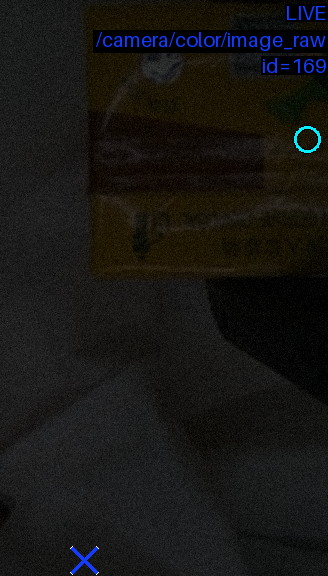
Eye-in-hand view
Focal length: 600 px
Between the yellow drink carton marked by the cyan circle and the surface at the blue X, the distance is 14.9 centimetres.
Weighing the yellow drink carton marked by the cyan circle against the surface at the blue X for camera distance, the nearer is the yellow drink carton marked by the cyan circle.
